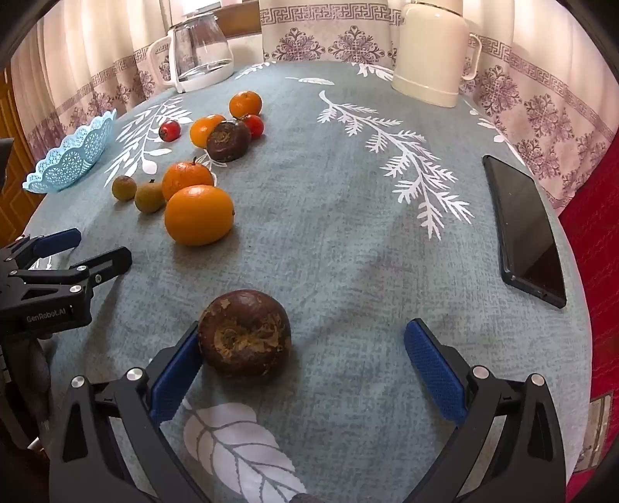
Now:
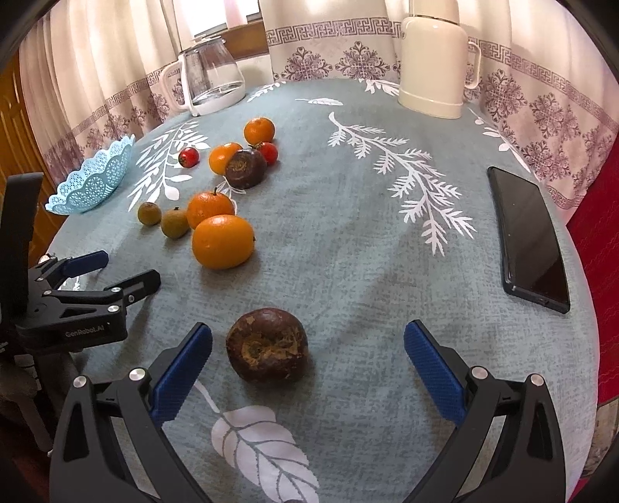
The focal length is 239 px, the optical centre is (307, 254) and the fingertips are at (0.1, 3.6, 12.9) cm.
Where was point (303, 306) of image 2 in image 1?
[287, 289]
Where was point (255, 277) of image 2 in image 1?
[234, 255]
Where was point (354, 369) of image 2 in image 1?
[345, 363]
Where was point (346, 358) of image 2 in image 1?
[337, 351]
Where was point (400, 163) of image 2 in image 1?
[393, 143]
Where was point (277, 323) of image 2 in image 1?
[256, 308]
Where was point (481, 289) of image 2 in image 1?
[480, 278]
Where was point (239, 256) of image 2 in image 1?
[216, 231]
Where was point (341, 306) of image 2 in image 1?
[330, 290]
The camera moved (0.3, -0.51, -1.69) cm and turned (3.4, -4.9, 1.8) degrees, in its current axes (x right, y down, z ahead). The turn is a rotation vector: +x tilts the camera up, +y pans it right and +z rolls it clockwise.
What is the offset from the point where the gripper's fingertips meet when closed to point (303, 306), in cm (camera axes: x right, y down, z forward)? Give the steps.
Same point in image 1: (287, 289)
Lens distortion: small
With the camera's turn undone = (287, 289) rotated by (-3.4, 4.9, -1.8) degrees = (309, 304)
Parallax in x = 309 - 303 = 6 px, too small to triangulate
Depth by eye: about 13.9 cm
Right of the camera = (x - centre x) * depth / focal length = (303 - 307) * 13.9 / 239 = -0.2 cm
Down from the camera = (y - centre y) * depth / focal length = (306 - 254) * 13.9 / 239 = 3.0 cm
Offset = (right, down, depth) - fingertips = (-0.2, 3.0, 13.9) - (0.1, 3.6, 12.9) = (-0.3, -0.6, 1.0) cm
Between the fingers? maybe
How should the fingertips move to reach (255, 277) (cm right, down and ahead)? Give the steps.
Same point in image 1: (234, 255)
Lens distortion: small
With the camera's turn undone = (234, 255) rotated by (-3.4, 4.9, -1.8) degrees = (256, 271)
Parallax in y = 271 - 277 = -6 px, too small to triangulate
Depth by eye: about 15.6 cm
Right of the camera = (x - centre x) * depth / focal length = (255 - 307) * 15.6 / 239 = -3.4 cm
Down from the camera = (y - centre y) * depth / focal length = (277 - 254) * 15.6 / 239 = 1.5 cm
Offset = (right, down, depth) - fingertips = (-3.4, 1.5, 15.6) - (0.1, 3.6, 12.9) = (-3.5, -2.1, 2.7) cm
Between the fingers? no
